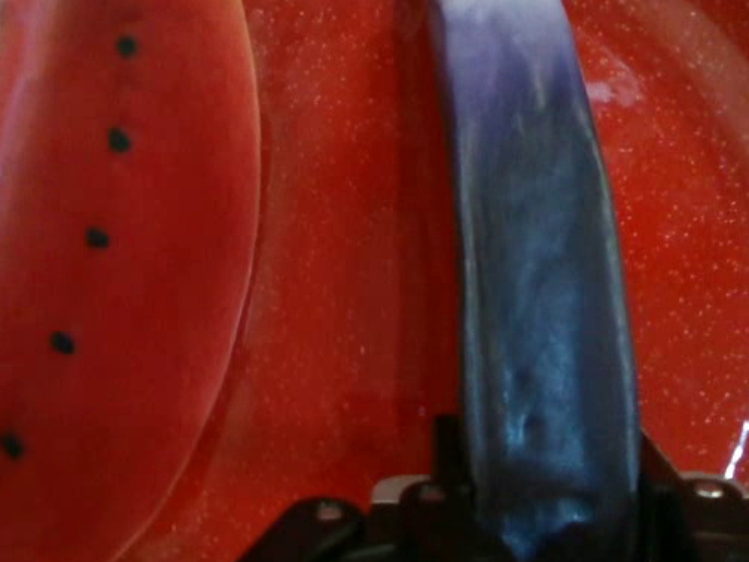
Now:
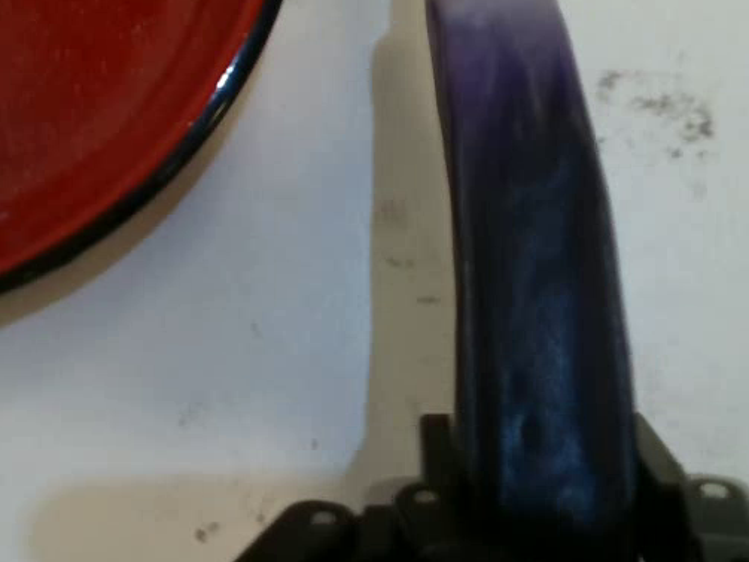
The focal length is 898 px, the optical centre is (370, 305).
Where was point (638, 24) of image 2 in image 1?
out of view
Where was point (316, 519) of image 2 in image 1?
on the gripper
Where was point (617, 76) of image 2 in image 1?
out of view
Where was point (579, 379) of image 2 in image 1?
moved
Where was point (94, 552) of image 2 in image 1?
out of view
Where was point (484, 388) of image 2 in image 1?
moved
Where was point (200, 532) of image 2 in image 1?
out of view
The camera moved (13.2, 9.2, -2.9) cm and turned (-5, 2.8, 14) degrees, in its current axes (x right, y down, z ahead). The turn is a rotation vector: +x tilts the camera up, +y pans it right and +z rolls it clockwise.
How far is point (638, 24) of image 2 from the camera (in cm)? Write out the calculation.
Same point in image 1: out of view, so can't triangulate
Depth ≈ 25.2 cm
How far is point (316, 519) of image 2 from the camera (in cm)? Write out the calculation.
Same point in image 1: it moves with the camera, so can't triangulate
Depth ≈ 13.4 cm
